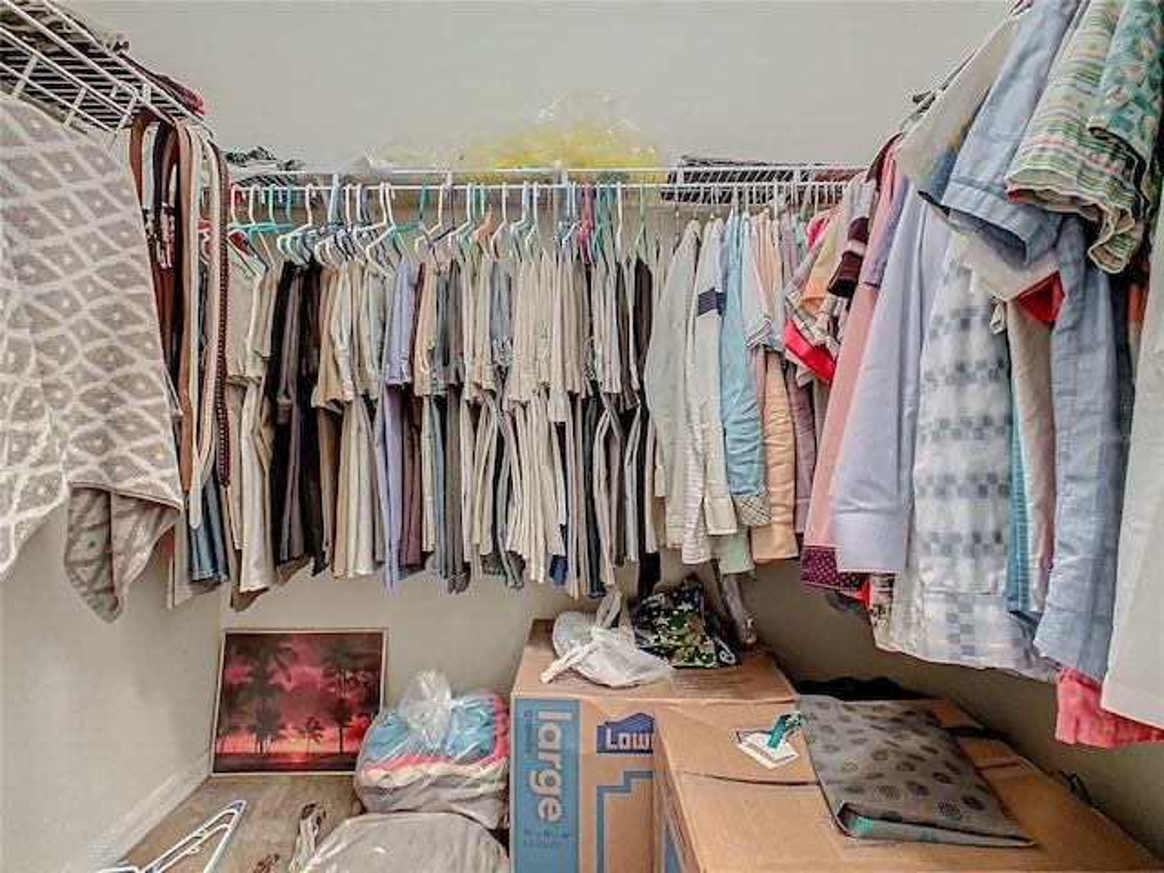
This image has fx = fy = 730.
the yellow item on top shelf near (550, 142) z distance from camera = 213.4 cm
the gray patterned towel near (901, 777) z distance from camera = 148.0 cm
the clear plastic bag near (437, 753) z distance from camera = 201.7 cm
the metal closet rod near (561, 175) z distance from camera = 209.0 cm
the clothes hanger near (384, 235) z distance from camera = 201.3 cm
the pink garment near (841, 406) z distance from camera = 132.3 cm
